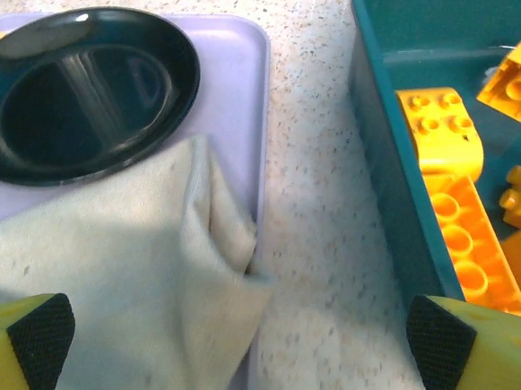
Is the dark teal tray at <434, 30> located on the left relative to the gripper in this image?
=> no
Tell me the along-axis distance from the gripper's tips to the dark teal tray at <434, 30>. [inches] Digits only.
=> 6.7
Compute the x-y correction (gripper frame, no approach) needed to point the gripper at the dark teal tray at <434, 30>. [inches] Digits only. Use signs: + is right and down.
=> (4.7, -2.4)
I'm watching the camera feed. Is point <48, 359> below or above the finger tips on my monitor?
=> below
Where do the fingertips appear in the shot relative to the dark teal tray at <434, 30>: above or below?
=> below
